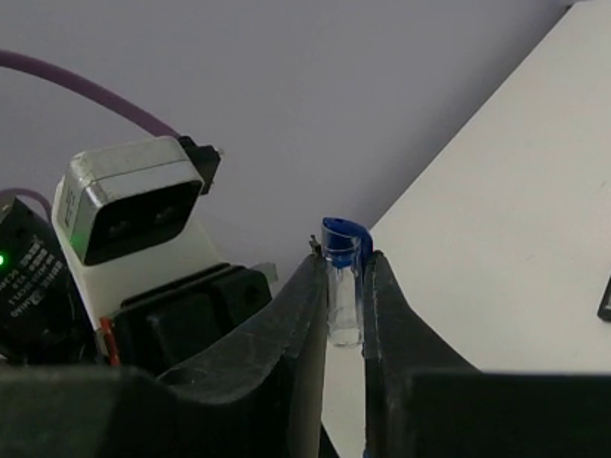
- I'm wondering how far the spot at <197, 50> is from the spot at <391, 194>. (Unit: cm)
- Roughly 34.5 cm
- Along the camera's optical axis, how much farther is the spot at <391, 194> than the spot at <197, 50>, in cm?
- Roughly 13.2 cm
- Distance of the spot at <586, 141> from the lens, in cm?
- Roughly 60.7 cm
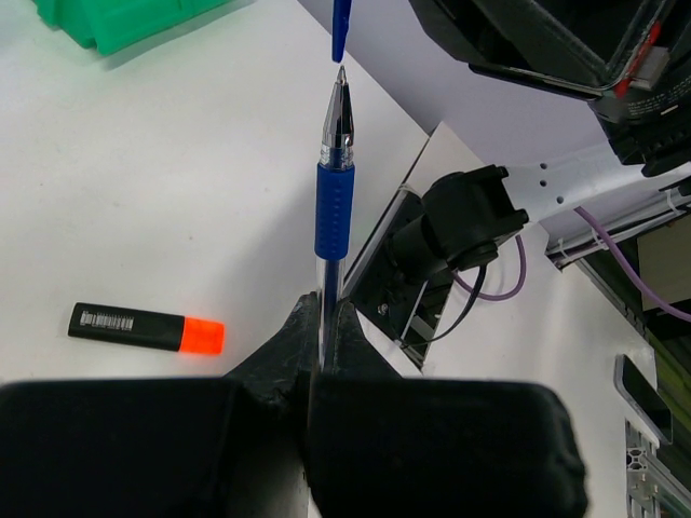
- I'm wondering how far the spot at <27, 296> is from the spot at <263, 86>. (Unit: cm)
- Roughly 32.9 cm
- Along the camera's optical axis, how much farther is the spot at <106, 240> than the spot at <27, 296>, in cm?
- Roughly 4.3 cm
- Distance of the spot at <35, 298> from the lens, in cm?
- Roughly 28.2 cm
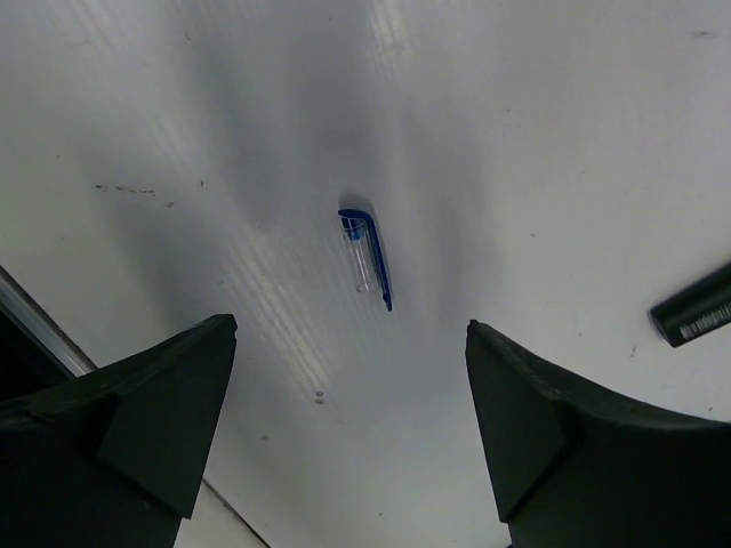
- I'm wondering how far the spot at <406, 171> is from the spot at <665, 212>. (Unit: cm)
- Roughly 11.3 cm
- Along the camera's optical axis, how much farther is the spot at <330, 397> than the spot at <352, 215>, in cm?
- Roughly 4.9 cm
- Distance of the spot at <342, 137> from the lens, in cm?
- Roughly 15.9 cm
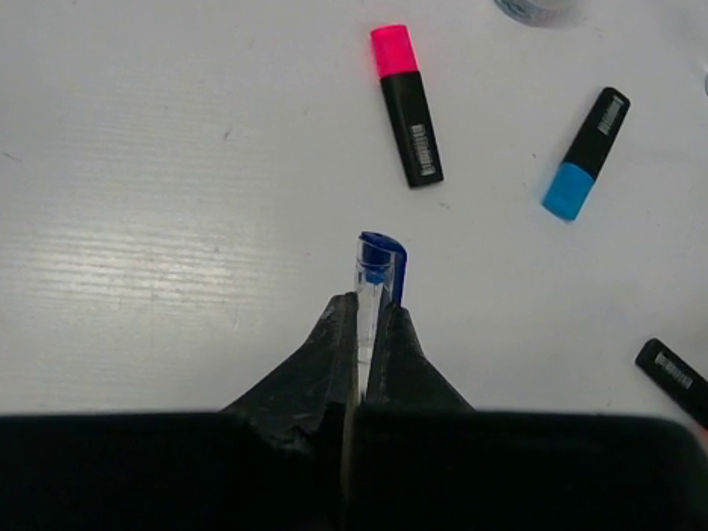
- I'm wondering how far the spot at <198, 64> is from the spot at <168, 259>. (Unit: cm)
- Roughly 12.0 cm
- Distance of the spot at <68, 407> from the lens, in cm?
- Roughly 32.9 cm
